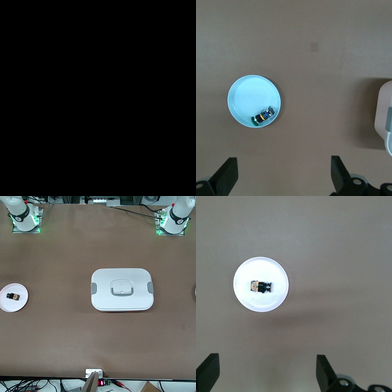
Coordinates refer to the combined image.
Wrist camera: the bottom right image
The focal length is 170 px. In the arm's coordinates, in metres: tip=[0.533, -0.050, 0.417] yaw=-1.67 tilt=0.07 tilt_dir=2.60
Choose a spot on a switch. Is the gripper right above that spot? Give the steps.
Switch: at (261, 286)
Where the gripper would land: (279, 294)
Gap right in the picture ≈ -0.059 m
Gap up in the picture ≈ 0.031 m
Picture right, in the arm's axes = (cos(yaw), sin(yaw)) = (cos(-1.67), sin(-1.67)) = (-0.099, -0.995)
Picture up, in the arm's axes = (-sin(yaw), cos(yaw)) = (0.995, -0.099)
Move = gap right × picture right + gap up × picture up = -0.059 × (-0.099, -0.995) + 0.031 × (0.995, -0.099) = (0.037, 0.056) m
Goal = tip + move = (0.533, -0.050) + (0.037, 0.056) = (0.570, 0.006) m
Length of the move = √(0.037² + 0.056²) = 0.067 m
Lined up (within 0.02 m)? 0.067 ≥ 0.02, so no
